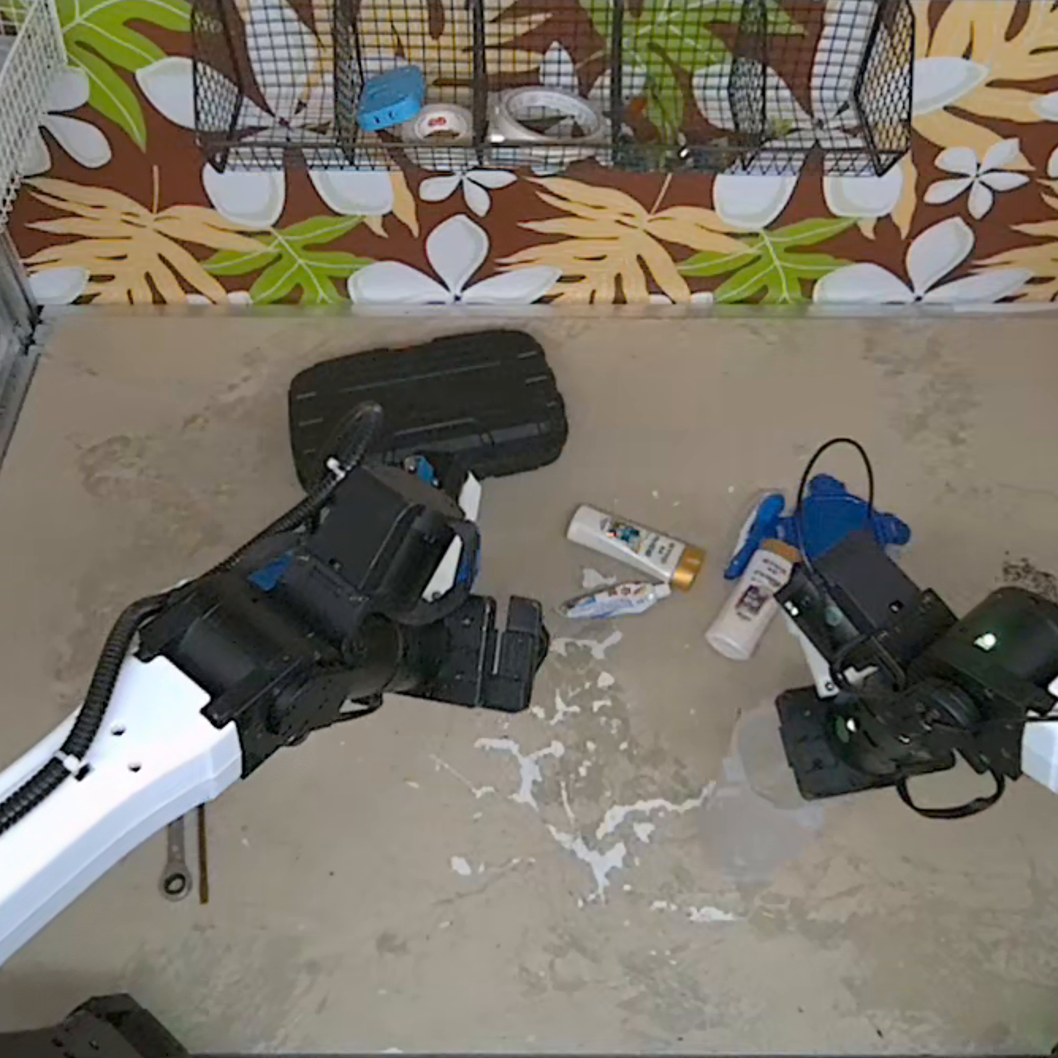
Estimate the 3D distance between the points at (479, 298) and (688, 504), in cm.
35.3
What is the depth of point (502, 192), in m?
1.157
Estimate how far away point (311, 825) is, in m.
0.900
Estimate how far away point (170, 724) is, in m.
0.494
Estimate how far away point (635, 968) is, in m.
0.829
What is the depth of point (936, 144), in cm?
111.3
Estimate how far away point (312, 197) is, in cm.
116.4
